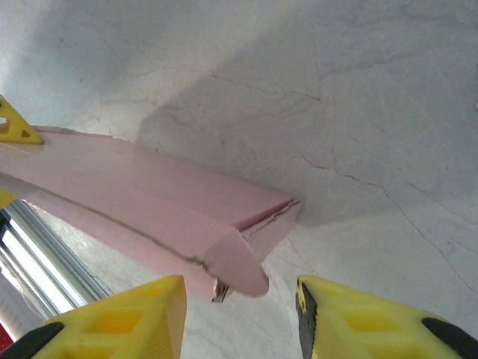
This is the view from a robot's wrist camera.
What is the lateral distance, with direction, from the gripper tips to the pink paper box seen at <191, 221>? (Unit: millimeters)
Left by 20 millimeters

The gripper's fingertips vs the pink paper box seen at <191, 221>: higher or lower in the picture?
Lower

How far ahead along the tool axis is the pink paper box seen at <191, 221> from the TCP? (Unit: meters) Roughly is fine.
0.03 meters

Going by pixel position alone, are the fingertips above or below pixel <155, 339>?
Above

